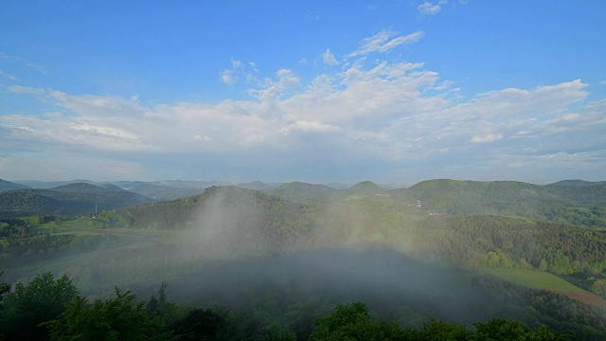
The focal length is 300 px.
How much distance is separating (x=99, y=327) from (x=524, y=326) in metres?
29.4

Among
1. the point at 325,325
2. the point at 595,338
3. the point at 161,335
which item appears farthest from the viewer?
the point at 595,338

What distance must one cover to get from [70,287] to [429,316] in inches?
2597

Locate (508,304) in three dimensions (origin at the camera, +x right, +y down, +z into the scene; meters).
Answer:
(50.33, 32.74, 73.06)

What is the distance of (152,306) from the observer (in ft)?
168

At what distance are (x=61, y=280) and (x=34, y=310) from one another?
12.7ft

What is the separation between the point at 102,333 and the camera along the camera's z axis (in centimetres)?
1852

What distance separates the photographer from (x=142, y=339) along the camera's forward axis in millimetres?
20219

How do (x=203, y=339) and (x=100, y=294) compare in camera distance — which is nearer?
(x=203, y=339)

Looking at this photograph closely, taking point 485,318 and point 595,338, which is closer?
point 595,338

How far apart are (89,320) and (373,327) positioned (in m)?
20.2

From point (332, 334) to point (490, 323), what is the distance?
41.7 feet

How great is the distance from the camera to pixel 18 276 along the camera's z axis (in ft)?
259

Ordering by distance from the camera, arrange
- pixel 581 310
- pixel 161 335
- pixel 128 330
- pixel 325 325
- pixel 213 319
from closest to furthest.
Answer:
1. pixel 128 330
2. pixel 161 335
3. pixel 325 325
4. pixel 213 319
5. pixel 581 310

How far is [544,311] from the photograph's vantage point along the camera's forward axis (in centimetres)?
7062

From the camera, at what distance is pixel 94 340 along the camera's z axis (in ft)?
59.7

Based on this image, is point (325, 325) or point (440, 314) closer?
point (325, 325)

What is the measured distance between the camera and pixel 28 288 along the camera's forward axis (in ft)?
107

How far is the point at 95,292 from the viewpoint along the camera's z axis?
7294cm

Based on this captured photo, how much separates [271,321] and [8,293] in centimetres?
4024

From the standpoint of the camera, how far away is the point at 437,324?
83.0ft

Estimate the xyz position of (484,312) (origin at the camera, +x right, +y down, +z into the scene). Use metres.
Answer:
(43.67, 34.09, 72.00)

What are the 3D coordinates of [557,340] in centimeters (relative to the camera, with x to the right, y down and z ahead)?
(1876, 1254, 2206)
